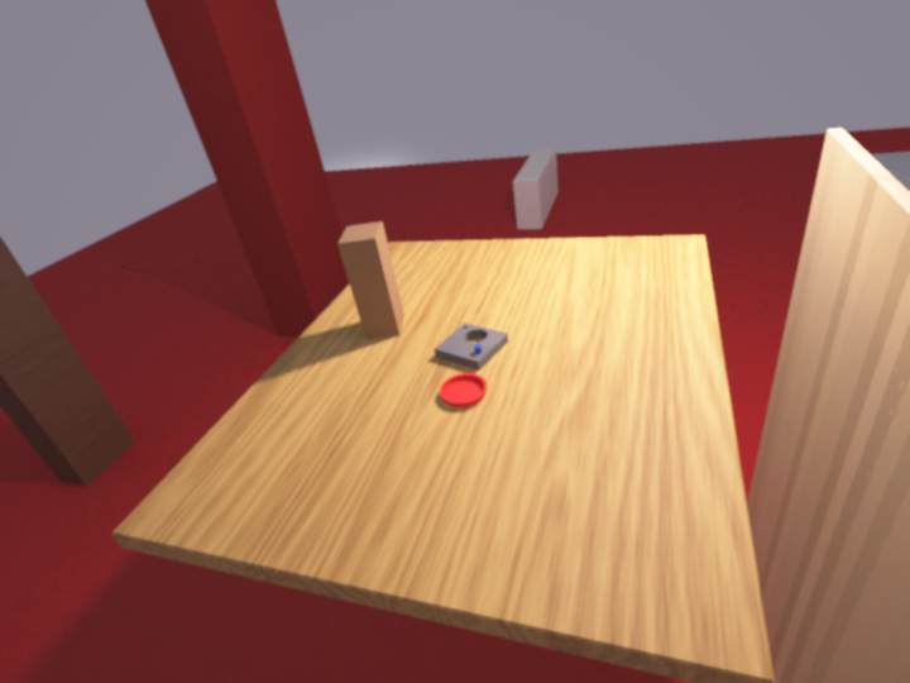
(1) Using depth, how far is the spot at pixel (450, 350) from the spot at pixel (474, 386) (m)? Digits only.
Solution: 0.08
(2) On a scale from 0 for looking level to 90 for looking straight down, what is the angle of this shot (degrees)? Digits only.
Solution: 33
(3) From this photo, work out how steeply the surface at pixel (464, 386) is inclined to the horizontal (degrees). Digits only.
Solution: 1
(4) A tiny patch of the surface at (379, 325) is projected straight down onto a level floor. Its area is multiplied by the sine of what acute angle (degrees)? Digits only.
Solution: 0
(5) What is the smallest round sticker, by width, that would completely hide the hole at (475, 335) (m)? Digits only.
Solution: 0.04
